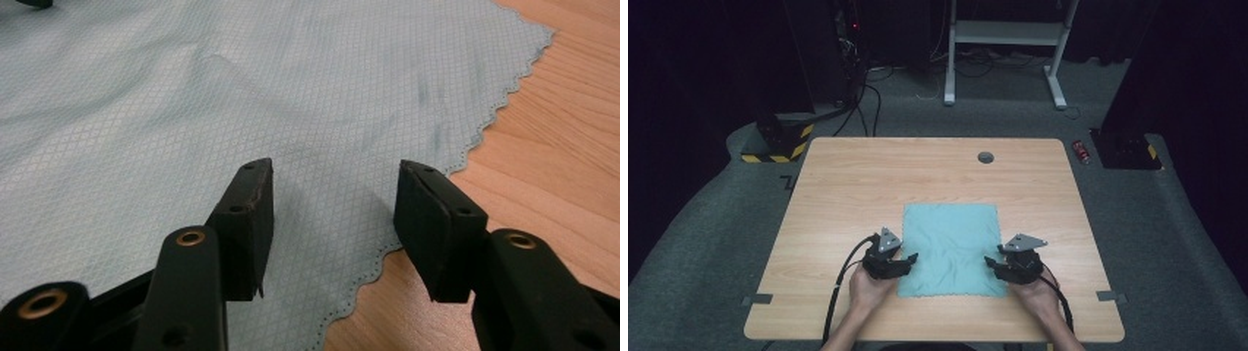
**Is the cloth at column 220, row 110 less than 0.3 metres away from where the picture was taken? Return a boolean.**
True

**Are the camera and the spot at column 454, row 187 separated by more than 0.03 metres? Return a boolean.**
True

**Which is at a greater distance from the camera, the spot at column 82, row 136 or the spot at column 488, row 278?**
spot at column 82, row 136

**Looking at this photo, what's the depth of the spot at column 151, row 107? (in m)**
0.135

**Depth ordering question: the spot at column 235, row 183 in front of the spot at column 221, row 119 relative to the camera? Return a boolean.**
True

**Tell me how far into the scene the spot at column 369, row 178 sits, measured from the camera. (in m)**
0.118

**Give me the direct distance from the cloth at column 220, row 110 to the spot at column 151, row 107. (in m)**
0.030

